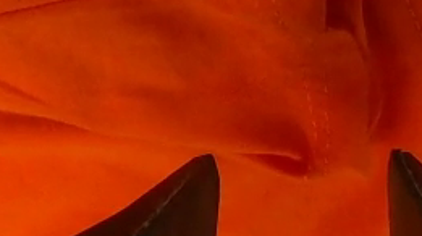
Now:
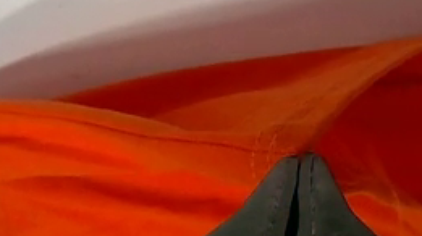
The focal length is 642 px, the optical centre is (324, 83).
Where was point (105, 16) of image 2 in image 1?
out of view
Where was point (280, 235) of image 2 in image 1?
on the gripper
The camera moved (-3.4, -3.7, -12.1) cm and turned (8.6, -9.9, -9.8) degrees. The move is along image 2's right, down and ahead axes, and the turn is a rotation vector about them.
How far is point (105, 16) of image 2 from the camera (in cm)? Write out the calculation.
In image 1: out of view, so can't triangulate
Depth ≈ 31.5 cm
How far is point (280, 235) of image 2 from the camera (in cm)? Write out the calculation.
In image 1: it moves with the camera, so can't triangulate
Depth ≈ 9.5 cm
